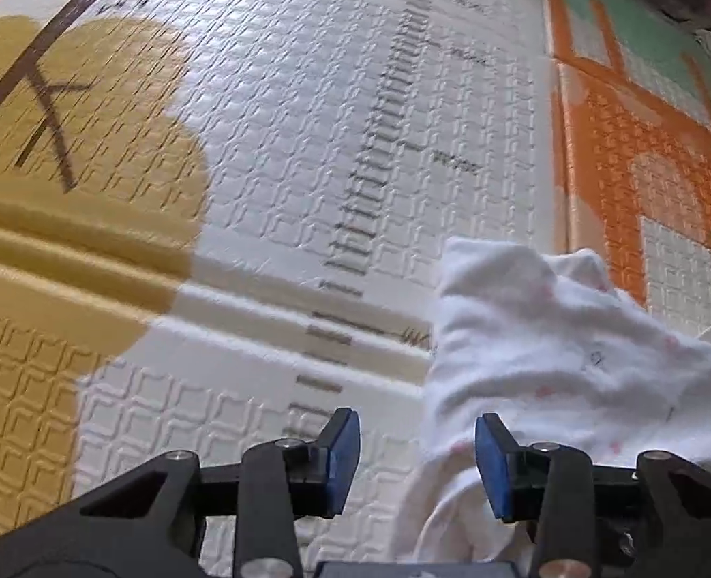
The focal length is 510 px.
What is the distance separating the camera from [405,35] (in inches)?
12.97

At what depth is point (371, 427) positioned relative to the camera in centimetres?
20.5

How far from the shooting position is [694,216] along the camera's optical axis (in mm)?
324

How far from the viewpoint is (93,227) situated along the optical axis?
220 millimetres

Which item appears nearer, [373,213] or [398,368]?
[398,368]

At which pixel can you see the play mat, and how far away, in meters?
(280, 104), 0.275 meters

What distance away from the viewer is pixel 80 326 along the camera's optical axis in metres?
0.198

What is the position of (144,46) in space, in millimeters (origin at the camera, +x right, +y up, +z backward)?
(-139, 154, -281)

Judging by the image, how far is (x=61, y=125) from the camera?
24.4 centimetres

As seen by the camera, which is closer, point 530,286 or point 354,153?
point 530,286

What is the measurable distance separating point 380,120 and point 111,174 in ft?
0.498

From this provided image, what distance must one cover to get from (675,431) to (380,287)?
0.532 feet

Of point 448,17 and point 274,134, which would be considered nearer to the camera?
point 274,134

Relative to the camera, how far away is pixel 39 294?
20.0 cm

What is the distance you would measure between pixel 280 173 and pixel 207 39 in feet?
0.404

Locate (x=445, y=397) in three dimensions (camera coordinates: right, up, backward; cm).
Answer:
(3.5, -4.3, -19.6)

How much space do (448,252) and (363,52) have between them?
0.162 m

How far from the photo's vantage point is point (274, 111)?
27.1 centimetres
